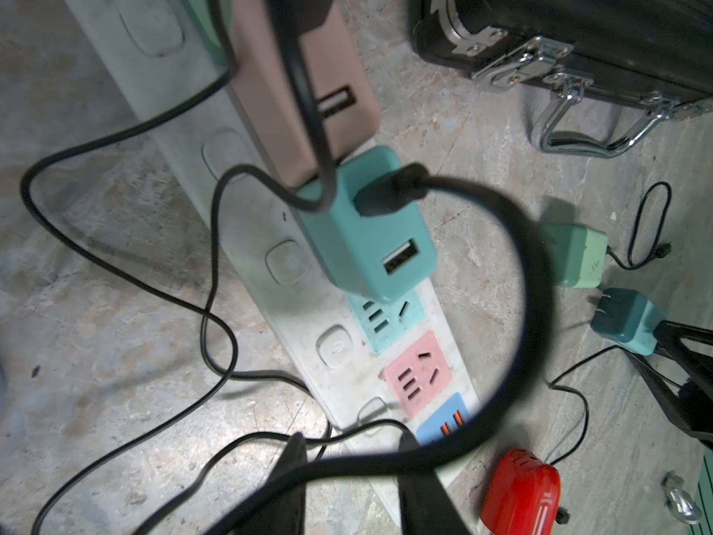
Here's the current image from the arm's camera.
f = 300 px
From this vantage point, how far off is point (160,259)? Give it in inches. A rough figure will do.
5 in or so.
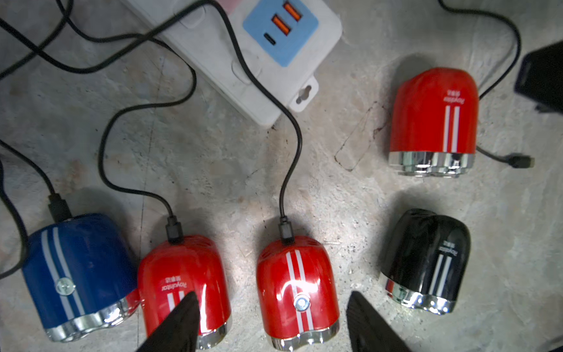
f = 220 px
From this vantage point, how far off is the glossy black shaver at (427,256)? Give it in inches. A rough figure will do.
6 in or so.
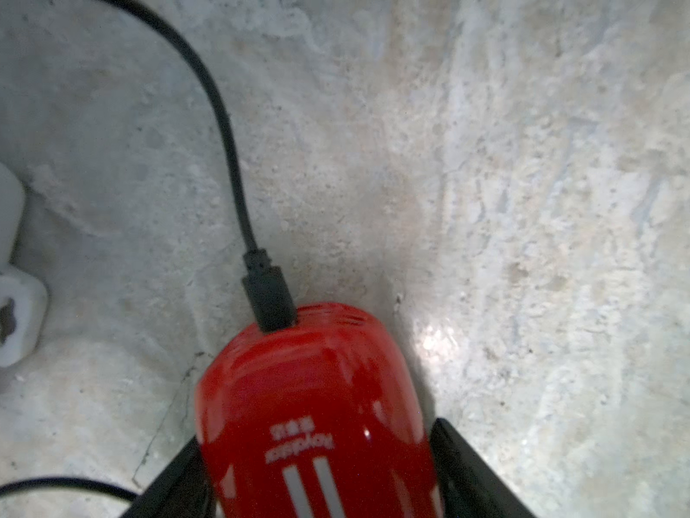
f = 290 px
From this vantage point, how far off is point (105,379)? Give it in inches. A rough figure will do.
4 in or so.
